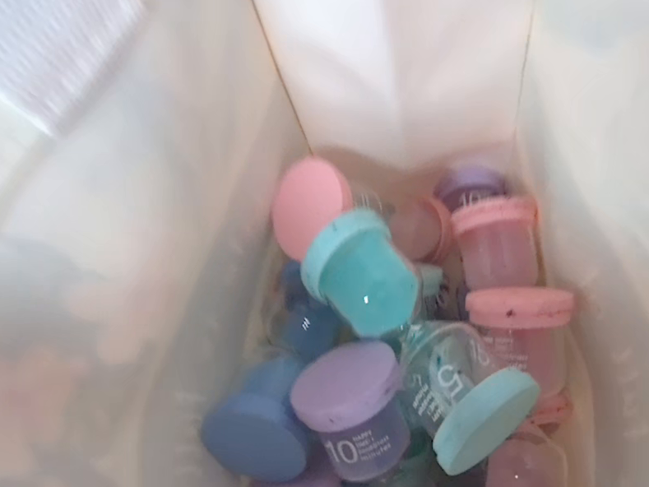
[request] Based on this photo, what's the distance between the open canvas bag at (407, 24) and the teal hourglass at (358, 276)?
[reply] 0.089 m
[request] Distance, the point at (172, 32) to the point at (528, 0)?
[reply] 0.125 m
[request] which of the point at (402, 407) and the point at (280, 174) does the camera see from farther away
[reply] the point at (280, 174)
[request] distance from camera to the teal hourglass at (358, 276)?
[reply] 0.220 m
[request] What's the camera's distance to the open canvas bag at (407, 24)?
[reply] 0.205 m
[request] Work out how far the point at (528, 0) is from the camera's viewpoint.
[reply] 0.203 m
